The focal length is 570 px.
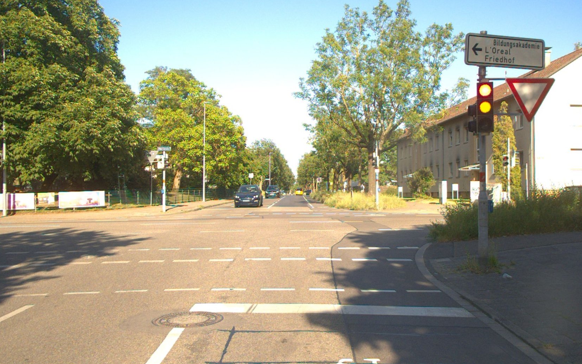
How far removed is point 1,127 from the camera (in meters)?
30.1

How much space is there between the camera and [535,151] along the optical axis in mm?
36331

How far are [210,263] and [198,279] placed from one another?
77.4 inches

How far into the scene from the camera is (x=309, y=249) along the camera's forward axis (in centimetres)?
1303

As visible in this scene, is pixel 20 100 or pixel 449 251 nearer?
pixel 449 251

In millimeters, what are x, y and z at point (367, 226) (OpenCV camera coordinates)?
(2653, 1492, 19660)

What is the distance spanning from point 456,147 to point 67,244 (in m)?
41.5

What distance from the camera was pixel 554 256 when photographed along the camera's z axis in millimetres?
10039

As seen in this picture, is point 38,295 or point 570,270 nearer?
point 38,295

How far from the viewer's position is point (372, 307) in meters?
6.93

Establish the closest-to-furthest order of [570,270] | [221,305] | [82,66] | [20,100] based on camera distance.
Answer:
1. [221,305]
2. [570,270]
3. [20,100]
4. [82,66]

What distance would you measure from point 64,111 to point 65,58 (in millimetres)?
4408

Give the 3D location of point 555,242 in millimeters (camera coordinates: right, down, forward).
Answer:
(5493, 1195, 11532)

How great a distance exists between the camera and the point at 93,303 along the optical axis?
294 inches

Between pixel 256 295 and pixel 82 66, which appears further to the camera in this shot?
pixel 82 66

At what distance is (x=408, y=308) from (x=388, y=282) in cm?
179

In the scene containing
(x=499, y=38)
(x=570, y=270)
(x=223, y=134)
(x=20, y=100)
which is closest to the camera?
(x=570, y=270)

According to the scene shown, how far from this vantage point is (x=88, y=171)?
105 feet

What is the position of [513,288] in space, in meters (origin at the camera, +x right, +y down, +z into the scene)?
(3.16, 1.43, 7.91)

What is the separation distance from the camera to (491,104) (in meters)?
43.0

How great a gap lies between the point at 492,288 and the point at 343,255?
416cm

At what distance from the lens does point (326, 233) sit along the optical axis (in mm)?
17147

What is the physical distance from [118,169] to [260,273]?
26420 mm
